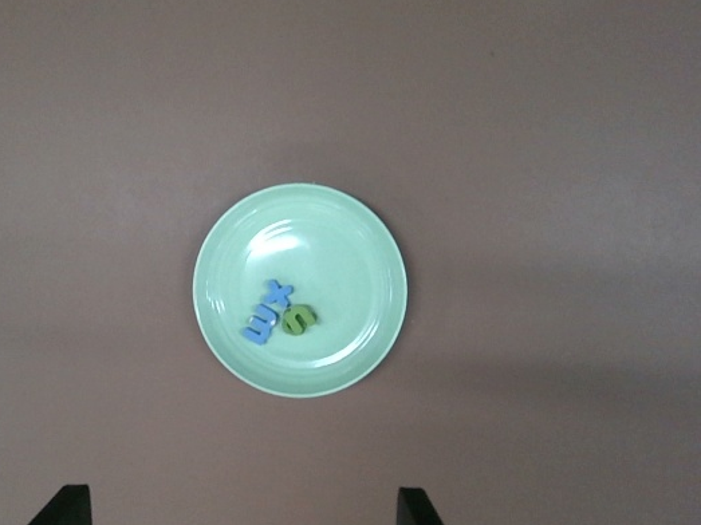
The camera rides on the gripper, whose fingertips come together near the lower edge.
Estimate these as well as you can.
If the hand keeps moving straight where it points, how far until the fingertips are level with the green plate @ <303, 235>? Report lengths in meters. Roughly is fine.
About 0.34m
In the image from the wrist camera, what shift lines the gripper up on the green plate @ <303, 235>? Report lengths in meters. Roughly is fine.
Right by 0.04m, then up by 0.11m
